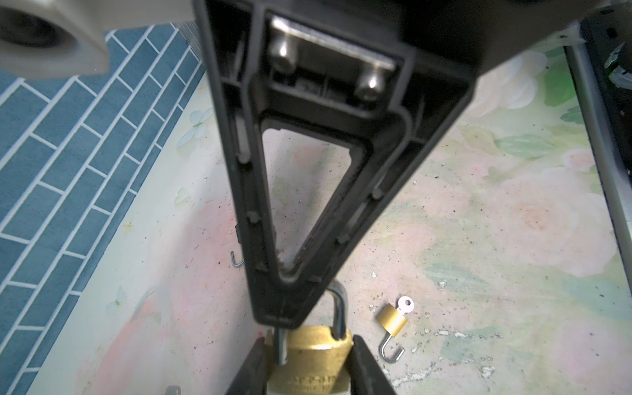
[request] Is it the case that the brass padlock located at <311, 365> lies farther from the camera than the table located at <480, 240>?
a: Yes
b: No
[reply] b
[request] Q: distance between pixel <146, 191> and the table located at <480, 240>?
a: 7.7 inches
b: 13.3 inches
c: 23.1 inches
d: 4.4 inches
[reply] c
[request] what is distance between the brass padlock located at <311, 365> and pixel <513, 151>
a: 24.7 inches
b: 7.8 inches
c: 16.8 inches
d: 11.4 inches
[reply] d
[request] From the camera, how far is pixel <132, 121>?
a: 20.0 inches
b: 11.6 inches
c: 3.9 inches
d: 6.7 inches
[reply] a
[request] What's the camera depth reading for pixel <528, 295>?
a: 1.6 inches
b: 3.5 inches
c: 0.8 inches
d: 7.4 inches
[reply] d
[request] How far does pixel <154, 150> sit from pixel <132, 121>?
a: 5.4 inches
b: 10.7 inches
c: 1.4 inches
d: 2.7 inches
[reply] d
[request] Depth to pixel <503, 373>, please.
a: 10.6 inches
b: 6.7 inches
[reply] b
